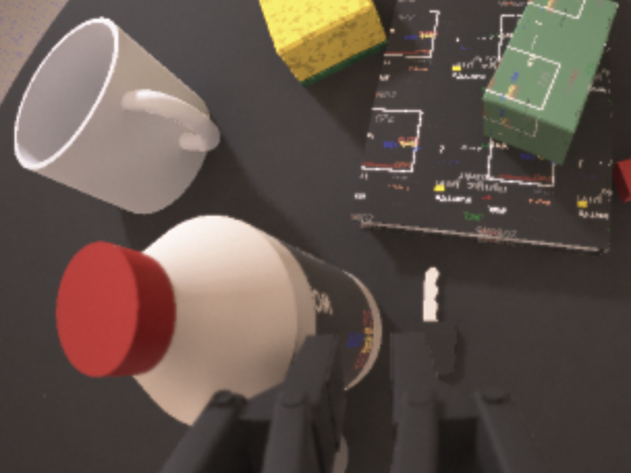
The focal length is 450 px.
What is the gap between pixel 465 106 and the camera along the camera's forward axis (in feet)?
0.65

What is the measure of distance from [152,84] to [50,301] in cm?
19.1

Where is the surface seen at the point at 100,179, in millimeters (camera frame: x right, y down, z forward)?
(-117, -30, 224)

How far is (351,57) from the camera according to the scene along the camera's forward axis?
0.793 feet

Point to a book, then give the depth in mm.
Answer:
(443, 117), 202 mm

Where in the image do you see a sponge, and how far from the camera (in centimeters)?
(316, 9), 21.9 centimeters

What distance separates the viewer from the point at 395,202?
0.20 meters

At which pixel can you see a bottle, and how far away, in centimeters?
[208,312], 10.7 centimeters

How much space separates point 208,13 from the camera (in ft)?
1.01

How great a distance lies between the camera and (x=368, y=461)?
19.6 centimetres

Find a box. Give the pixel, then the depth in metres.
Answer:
[549, 69], 0.153 metres

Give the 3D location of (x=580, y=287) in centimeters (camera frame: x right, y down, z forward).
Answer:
(11.9, 2.3, 17.6)

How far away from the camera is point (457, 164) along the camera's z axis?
19.4cm

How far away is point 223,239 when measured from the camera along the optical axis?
12.3cm

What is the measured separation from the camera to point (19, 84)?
0.41 metres

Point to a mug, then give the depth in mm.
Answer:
[113,135], 207 mm
